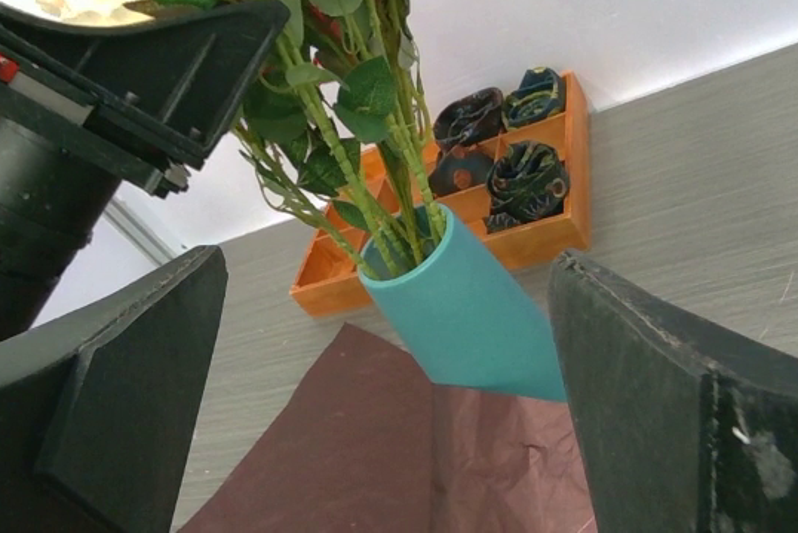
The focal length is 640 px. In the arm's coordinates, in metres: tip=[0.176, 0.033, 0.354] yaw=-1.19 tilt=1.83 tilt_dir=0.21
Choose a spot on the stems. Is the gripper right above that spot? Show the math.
Stems: at (361, 198)
Going straight down, the gripper lands: below the picture
Offset right in the picture ~ -0.064 m
Offset up in the picture ~ 0.176 m
Picture right, in the arm's axes = (cos(yaw), sin(yaw)) = (cos(-1.19), sin(-1.19)) = (0.372, -0.928)
Picture up, in the arm's axes = (-sin(yaw), cos(yaw)) = (0.928, 0.372)
Move = offset right * picture right + offset up * picture up = -0.064 * (0.372, -0.928) + 0.176 * (0.928, 0.372) = (0.140, 0.125) m
Goal = tip + move = (0.176, 0.033) + (0.140, 0.125) = (0.316, 0.158) m
Distance to move = sqrt(0.140**2 + 0.125**2) = 0.188 m
Lined up (within 0.02 m)? 0.188 >= 0.02, so no
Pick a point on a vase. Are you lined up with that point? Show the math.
Vase: at (470, 318)
Going straight down, the gripper lands: below the picture
Offset right in the picture ~ -0.051 m
Offset up in the picture ~ 0.163 m
Picture right, in the arm's axes = (cos(yaw), sin(yaw)) = (cos(-1.19), sin(-1.19)) = (0.372, -0.928)
Picture up, in the arm's axes = (-sin(yaw), cos(yaw)) = (0.928, 0.372)
Move = offset right * picture right + offset up * picture up = -0.051 * (0.372, -0.928) + 0.163 * (0.928, 0.372) = (0.132, 0.108) m
Goal = tip + move = (0.176, 0.033) + (0.132, 0.108) = (0.308, 0.141) m
Distance to move = sqrt(0.132**2 + 0.108**2) = 0.171 m
Lined up (within 0.02 m)? 0.171 >= 0.02, so no
